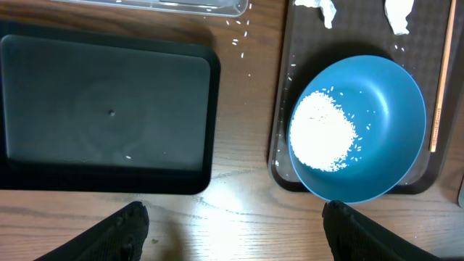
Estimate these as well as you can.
To get my fingers lined up with the black tray located at (110, 95), which way and how far do I move sideways in inches?
6.2in to the left
Is the tissue located at (399, 11) to your left, gripper-wise? (Y/N)
N
Tell me the up/down offset of the tissue located at (399, 11) relative to the end effector's line of sight in the wrist image. Give it in inches.
3.1in up
